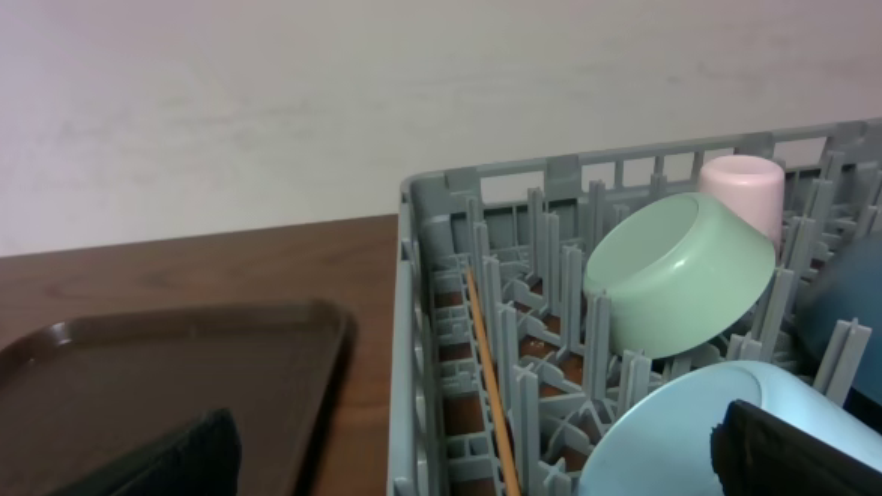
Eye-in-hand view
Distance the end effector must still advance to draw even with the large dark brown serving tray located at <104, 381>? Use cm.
25.4 centimeters
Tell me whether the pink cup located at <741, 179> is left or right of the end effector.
right
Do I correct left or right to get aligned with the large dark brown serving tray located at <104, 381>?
left
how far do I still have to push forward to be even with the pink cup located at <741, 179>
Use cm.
27.6 centimeters
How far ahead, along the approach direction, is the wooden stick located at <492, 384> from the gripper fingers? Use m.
0.190 meters
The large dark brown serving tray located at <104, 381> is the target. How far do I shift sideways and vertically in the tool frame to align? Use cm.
30.6 centimeters left, then 18.2 centimeters down
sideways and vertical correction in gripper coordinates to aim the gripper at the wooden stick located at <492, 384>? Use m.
0.014 meters right, then 0.132 meters down
